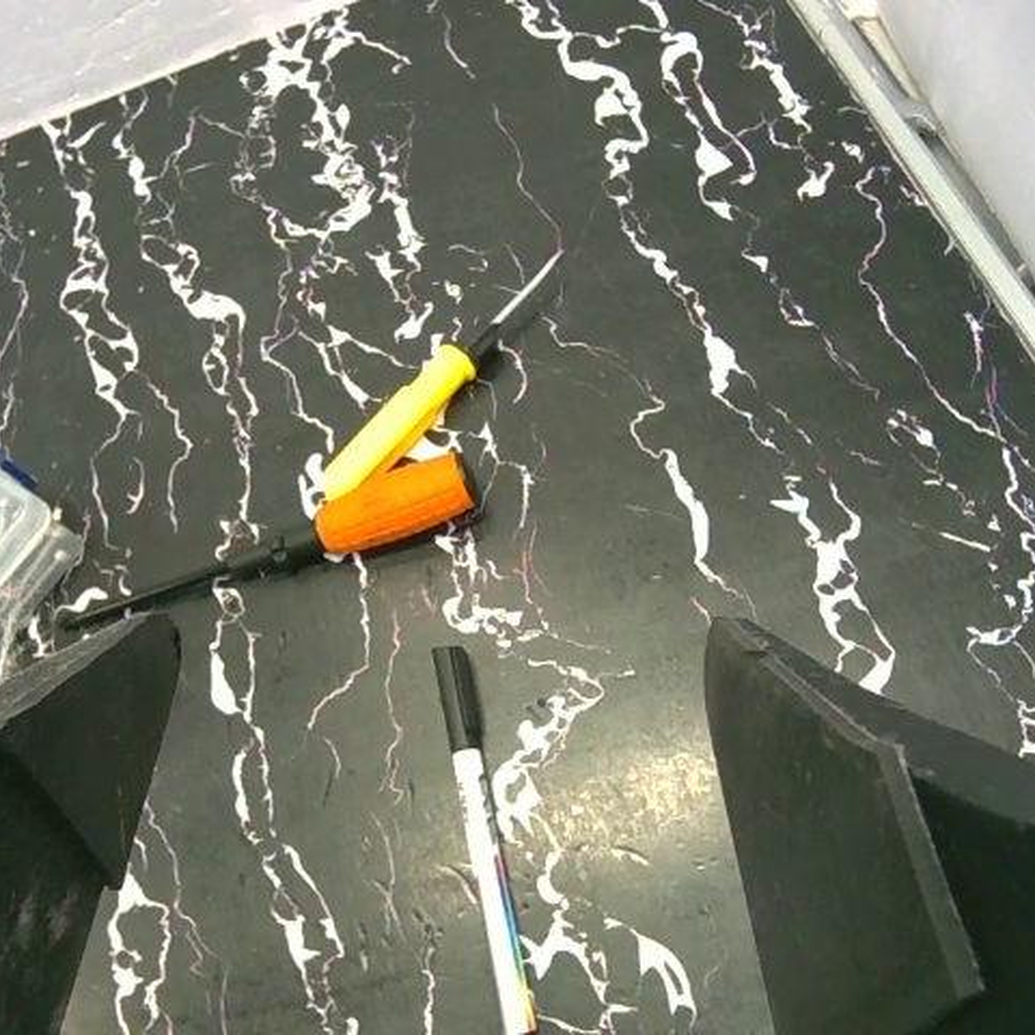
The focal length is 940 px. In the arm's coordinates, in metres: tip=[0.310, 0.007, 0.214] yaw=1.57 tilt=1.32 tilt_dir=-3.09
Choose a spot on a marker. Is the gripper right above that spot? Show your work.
Marker: at (451, 658)
Spot straight below the gripper: (576, 816)
Error right in the image: about -0.043 m
Error up in the image: about 0.058 m
Image right, in the arm's axes = (cos(yaw), sin(yaw)) = (cos(1.57), sin(1.57)) = (0.001, 1.000)
Image up, in the arm's axes = (-sin(yaw), cos(yaw)) = (-1.000, 0.001)
Move = error right * image right + error up * image up = -0.043 * (0.001, 1.000) + 0.058 * (-1.000, 0.001) = (-0.058, -0.043) m
Goal = tip + move = (0.310, 0.007) + (-0.058, -0.043) = (0.252, -0.036) m
Distance to move = sqrt((-0.058)^2 + (-0.043)^2) = 0.072 m
Lined up (within 0.02 m)? 0.072 >= 0.02, so no
